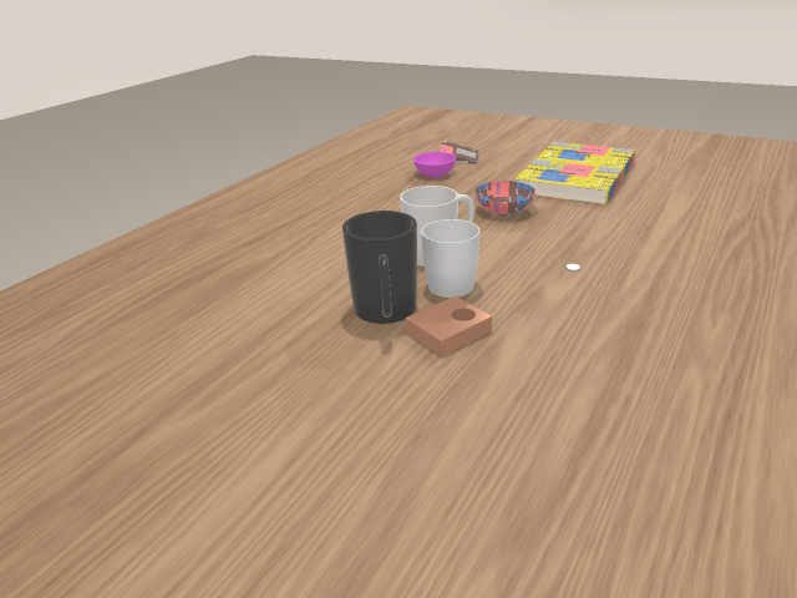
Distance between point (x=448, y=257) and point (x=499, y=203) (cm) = 25.9 centimeters
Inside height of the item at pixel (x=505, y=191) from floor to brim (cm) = 2.7 centimeters
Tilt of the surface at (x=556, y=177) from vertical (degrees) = 89 degrees
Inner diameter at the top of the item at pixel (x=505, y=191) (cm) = 9.6 centimeters
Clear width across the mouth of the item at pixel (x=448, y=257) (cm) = 7.0 centimeters
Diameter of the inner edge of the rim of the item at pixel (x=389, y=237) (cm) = 7.8 centimeters
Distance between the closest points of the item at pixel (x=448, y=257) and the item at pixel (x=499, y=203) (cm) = 18.7 centimeters
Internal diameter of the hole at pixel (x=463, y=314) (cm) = 2.8 centimeters
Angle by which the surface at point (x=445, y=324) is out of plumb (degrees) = 89 degrees
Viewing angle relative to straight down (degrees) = 60 degrees
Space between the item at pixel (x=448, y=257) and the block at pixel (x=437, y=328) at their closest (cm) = 2.7 centimeters
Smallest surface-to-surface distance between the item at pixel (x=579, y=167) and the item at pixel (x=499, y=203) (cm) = 3.4 centimeters
